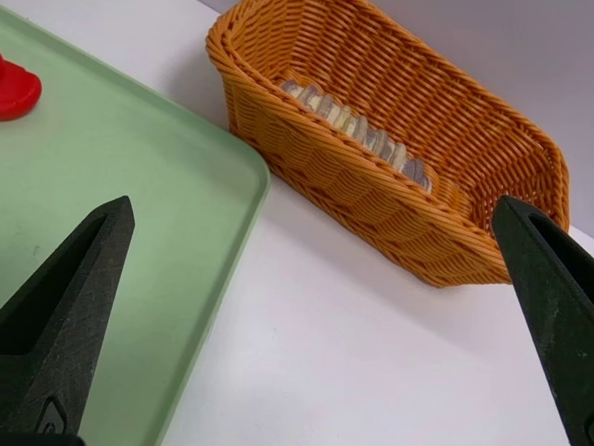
I'd like the distance from the camera to pixel (523, 241).
=> About 104 millimetres.
Check which of the orange basket near (354, 177) and pixel (340, 52) is farther from the camera.
=> Pixel (340, 52).
Is the camera closer to pixel (259, 319) than to pixel (317, 107)?
=> Yes.
distance camera pixel (366, 353)
=> About 325 millimetres.
Can you tell how far pixel (299, 99) is from the camera?
=> About 355 millimetres.
Let me know the depth of pixel (284, 381).
=> About 287 millimetres.
distance pixel (259, 319) and the orange basket near (354, 177)
=> About 114 millimetres.
